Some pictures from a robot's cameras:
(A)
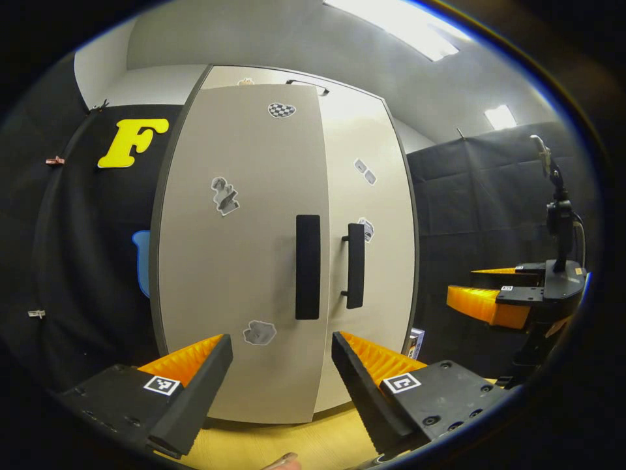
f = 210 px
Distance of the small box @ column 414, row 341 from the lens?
about 57.0 centimetres
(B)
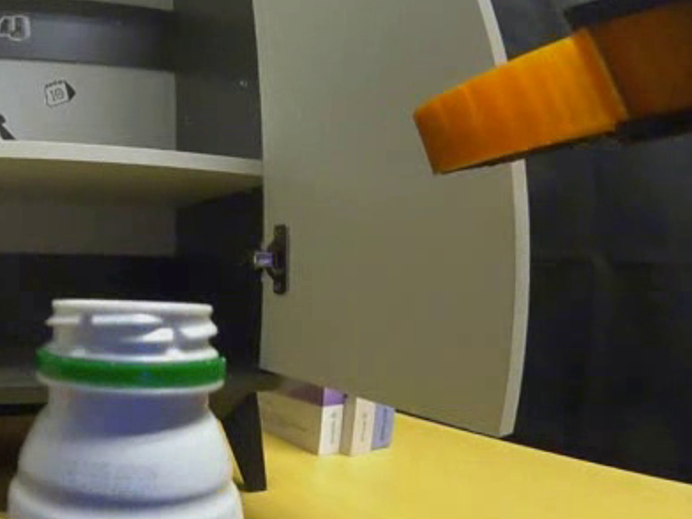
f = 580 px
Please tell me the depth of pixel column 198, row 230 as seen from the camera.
about 62.7 centimetres
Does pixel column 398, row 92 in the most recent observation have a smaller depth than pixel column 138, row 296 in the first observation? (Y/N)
Y
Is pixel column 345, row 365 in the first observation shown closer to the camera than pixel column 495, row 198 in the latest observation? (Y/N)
Y
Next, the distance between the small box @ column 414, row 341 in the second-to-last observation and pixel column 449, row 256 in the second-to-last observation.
about 67.2 centimetres
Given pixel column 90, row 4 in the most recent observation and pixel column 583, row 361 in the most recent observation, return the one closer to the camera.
pixel column 90, row 4 in the most recent observation
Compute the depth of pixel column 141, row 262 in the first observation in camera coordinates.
about 60.7 centimetres
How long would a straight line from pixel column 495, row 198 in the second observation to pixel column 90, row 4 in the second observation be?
about 66.3 centimetres
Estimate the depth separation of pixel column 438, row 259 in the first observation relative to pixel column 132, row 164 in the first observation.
about 45.9 centimetres
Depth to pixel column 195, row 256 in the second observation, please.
about 63.1 centimetres
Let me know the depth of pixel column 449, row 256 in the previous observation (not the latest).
about 101.1 centimetres
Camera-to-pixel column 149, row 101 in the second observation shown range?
about 72.1 centimetres
